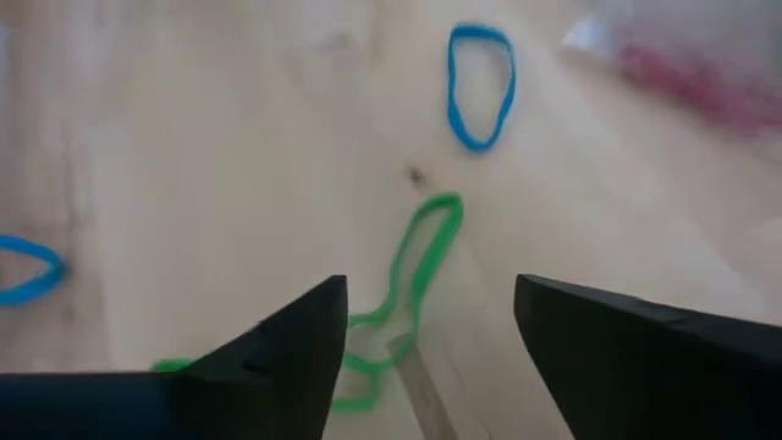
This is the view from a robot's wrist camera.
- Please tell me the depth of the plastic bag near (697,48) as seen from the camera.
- 19.9 cm.
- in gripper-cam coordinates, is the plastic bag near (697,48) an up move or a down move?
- Up.
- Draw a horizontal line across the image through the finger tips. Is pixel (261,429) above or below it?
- Below.
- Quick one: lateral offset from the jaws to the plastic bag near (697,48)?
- 14.3 cm right.
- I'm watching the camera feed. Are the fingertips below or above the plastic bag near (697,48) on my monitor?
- Below.
